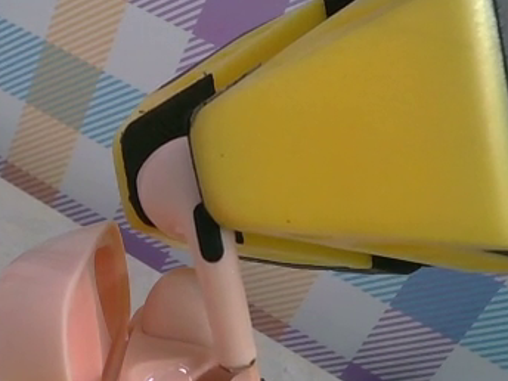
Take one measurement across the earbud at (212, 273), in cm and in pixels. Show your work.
True size ≈ 3.1 cm
Edges: (154, 152), (255, 360)
Size in pixels = √((255 − 154)² + (360 − 152)²) = 231 px
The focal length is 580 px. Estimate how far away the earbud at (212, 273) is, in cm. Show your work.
Distance from the camera = focal length × true size ÷ size in pixels = 580 × 3.1 ÷ 231 = 7.8 cm
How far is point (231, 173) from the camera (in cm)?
7.0
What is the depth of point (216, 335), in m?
0.078
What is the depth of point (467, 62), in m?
0.065
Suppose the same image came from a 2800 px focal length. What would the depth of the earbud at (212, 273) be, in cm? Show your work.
Distance from the camera = focal length × true size ÷ size in pixels = 2800 × 3.1 ÷ 231 = 37.6 cm
